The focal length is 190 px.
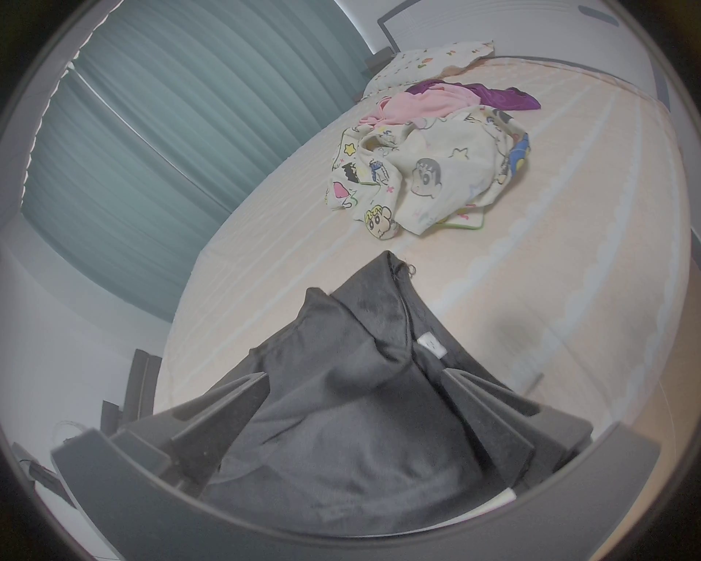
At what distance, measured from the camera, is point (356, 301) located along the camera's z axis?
6.94 inches

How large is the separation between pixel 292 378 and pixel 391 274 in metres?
0.138

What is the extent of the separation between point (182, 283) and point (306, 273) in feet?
6.880

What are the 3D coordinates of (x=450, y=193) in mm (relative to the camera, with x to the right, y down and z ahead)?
(85, -75, 141)

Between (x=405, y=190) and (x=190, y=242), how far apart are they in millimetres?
1902

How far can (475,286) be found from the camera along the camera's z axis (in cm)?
13.3

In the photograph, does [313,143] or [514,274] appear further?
[313,143]

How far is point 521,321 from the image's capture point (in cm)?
10.1

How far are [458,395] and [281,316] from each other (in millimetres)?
223

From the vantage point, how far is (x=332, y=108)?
113.3 centimetres

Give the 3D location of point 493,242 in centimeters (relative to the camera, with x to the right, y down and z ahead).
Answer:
(12.5, -3.4, 14.0)

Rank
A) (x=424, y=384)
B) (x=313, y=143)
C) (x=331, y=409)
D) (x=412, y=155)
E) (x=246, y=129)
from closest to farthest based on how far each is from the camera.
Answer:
(x=424, y=384) < (x=331, y=409) < (x=412, y=155) < (x=313, y=143) < (x=246, y=129)

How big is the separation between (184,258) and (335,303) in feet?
6.484

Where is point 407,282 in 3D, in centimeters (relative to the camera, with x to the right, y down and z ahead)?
(5.2, 0.1, 16.6)

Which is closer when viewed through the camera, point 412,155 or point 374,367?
point 374,367

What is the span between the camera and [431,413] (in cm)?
9.7

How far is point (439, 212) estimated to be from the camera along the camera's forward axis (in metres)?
0.153

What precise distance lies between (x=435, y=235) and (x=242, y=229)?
0.669 metres

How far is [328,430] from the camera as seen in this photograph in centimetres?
12.2

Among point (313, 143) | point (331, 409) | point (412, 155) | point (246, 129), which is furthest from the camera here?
point (246, 129)

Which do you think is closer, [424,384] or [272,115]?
[424,384]

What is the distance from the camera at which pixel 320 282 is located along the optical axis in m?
0.234

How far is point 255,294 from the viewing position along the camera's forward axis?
1.036 ft
